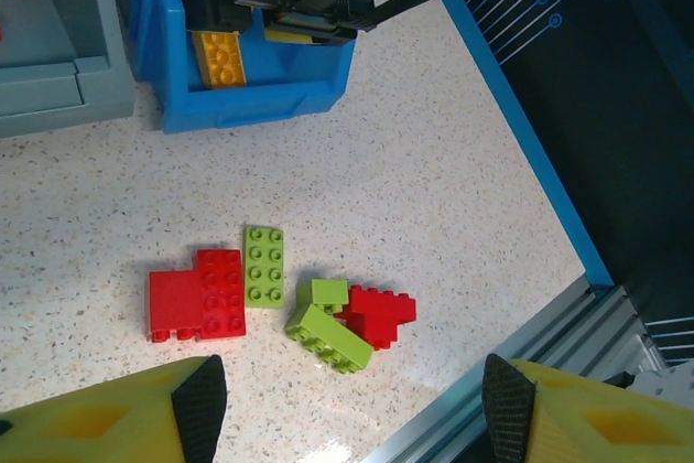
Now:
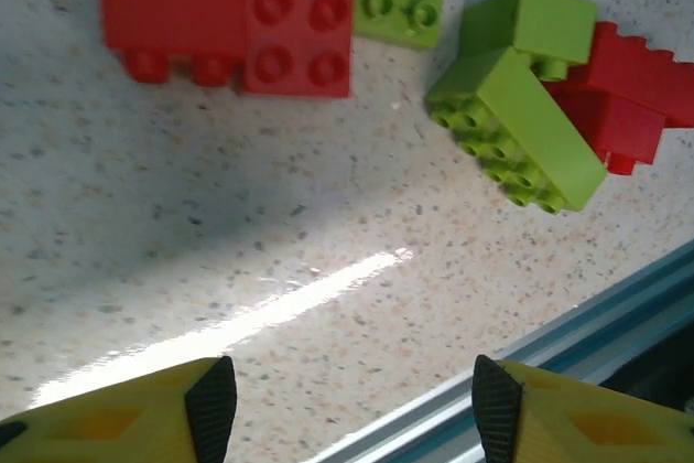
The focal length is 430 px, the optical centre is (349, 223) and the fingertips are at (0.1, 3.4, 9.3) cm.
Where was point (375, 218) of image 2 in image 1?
[267, 392]
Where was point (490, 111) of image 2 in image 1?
[308, 331]
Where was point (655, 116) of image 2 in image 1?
[391, 320]
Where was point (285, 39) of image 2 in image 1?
[217, 314]
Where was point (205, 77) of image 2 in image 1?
[183, 336]
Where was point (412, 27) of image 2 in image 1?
[271, 300]
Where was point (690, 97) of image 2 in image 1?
[407, 308]
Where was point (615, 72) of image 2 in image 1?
[364, 304]
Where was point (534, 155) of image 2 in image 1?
[334, 346]
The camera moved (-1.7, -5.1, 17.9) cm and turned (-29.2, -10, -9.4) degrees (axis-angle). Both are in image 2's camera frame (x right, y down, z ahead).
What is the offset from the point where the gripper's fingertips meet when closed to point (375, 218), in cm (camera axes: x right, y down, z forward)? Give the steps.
Match in image 1: (267, 392)
Lens distortion: small
With the camera's turn undone = (267, 392) rotated by (29.2, 10, 9.4) degrees = (340, 156)
Disparity in y = 156 − 218 = -62 px
Pixels from centre = 156 − 223 = -67 px
Depth = (focal length × move down − pixels from centre × move ahead) / disparity = (430 × (-5.1) − (-67) × 17.9) / (-62) = (-2193 − (-1199.3)) / (-62) = -993.7 / (-62) = 16.0 cm
Right of the camera = (x − centre x) × depth / focal length = (375 − 349) × 16.0 / 430 = 1.0 cm
Down from the camera = (y − centre y) × depth / focal length = (218 − 223) × 16.0 / 430 = -0.2 cm
Offset = (right, down, depth) − fingertips = (1.0, -0.2, 16.0) − (0.1, 3.4, 9.3) = (0.9, -3.6, 6.7) cm
Between the fingers? no
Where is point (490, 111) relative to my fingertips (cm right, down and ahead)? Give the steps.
Match in image 1: (308, 331)
Lens distortion: small
With the camera's turn undone = (308, 331) rotated by (29.2, 10, 9.4) degrees = (386, 105)
Disparity in x = 386 − 490 = -104 px
Pixels from centre = 386 − 349 = 37 px
Depth = (focal length × move right − pixels from centre × move ahead) / disparity = (430 × (-1.7) − 37 × 17.9) / (-104) = (-731 − 662.3) / (-104) = -1393.3 / (-104) = 13.4 cm
Right of the camera = (x − centre x) × depth / focal length = (490 − 349) × 13.4 / 430 = 4.4 cm
Down from the camera = (y − centre y) × depth / focal length = (111 − 223) × 13.4 / 430 = -3.5 cm
Offset = (right, down, depth) − fingertips = (4.4, -3.5, 13.4) − (0.1, 3.4, 9.3) = (4.3, -6.9, 4.1) cm
Between the fingers? no
